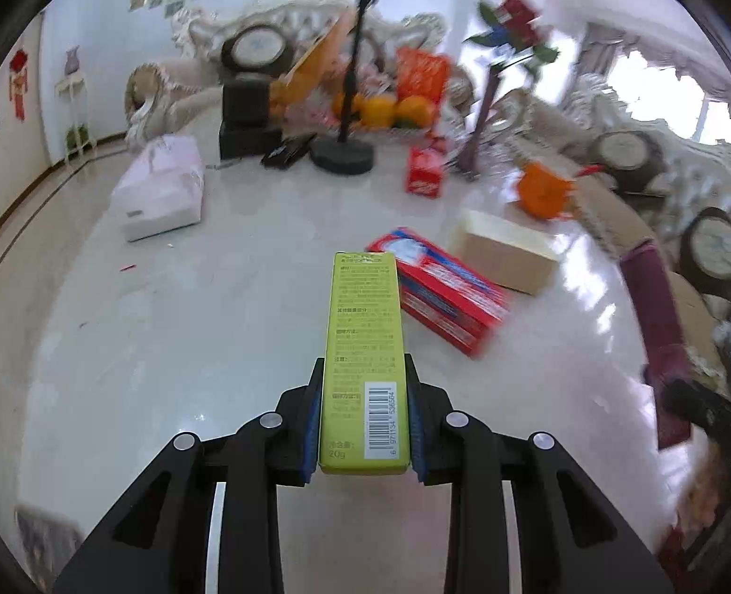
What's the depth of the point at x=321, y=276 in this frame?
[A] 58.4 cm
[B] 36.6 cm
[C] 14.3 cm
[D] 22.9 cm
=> [D]
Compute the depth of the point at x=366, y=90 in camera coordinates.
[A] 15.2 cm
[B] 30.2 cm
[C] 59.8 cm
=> [C]
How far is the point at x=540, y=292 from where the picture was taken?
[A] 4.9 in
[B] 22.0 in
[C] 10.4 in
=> [C]
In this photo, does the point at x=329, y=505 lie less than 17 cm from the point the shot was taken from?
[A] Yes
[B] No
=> [A]
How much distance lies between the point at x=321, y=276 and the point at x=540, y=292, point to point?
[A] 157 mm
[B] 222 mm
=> [B]
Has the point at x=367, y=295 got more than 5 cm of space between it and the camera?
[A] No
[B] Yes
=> [B]
